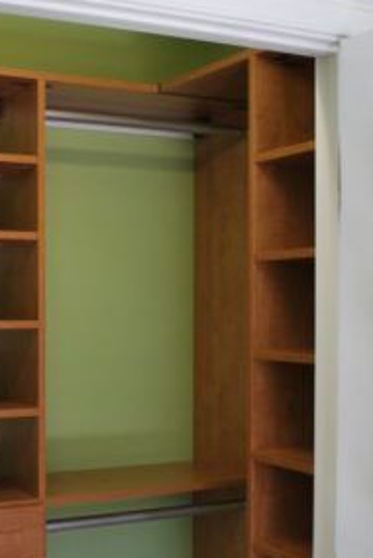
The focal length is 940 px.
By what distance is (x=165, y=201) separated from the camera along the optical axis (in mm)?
3190

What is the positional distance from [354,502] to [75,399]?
1.42 meters

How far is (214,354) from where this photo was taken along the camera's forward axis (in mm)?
3108

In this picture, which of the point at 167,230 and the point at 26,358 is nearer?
the point at 26,358

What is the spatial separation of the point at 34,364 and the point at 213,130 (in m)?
0.99

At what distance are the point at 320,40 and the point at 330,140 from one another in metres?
0.21

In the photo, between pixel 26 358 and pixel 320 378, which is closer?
pixel 320 378

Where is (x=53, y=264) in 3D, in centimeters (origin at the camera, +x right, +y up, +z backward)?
(-42, 5, -299)

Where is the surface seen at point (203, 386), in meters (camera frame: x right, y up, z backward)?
(0.06, -0.36, -3.17)

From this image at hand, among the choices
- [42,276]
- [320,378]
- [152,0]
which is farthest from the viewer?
[42,276]

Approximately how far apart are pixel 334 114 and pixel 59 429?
1489 millimetres

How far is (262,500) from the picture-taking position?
8.23 ft

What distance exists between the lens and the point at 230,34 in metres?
1.75

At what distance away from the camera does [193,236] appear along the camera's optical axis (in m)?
3.24

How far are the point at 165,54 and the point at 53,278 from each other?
33.6 inches

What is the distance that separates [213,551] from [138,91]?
4.91ft

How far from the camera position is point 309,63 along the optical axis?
2565mm

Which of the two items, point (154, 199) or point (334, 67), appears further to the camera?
point (154, 199)

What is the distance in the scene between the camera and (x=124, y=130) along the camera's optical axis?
3092 millimetres

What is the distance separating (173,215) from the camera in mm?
3206

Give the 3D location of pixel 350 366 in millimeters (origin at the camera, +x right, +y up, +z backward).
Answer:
(307, -165, -1781)

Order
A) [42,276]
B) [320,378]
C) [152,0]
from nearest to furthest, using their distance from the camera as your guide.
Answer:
1. [152,0]
2. [320,378]
3. [42,276]

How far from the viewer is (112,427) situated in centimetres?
308
